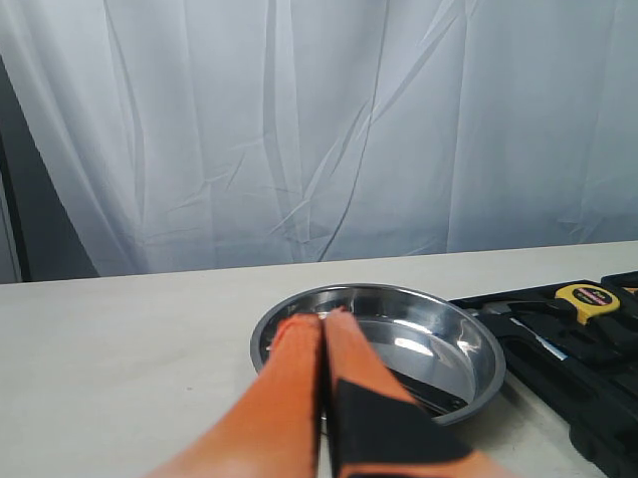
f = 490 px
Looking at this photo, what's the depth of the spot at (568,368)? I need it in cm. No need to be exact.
around 39 centimetres
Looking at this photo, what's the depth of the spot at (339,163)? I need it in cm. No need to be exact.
around 69 centimetres
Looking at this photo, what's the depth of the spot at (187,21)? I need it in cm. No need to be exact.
around 59 centimetres
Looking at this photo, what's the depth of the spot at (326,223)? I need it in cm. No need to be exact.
around 72 centimetres
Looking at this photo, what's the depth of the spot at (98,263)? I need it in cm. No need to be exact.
around 73 centimetres
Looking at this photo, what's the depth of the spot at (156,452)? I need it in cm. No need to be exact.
around 35 centimetres
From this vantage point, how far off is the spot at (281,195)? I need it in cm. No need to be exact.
around 70 centimetres
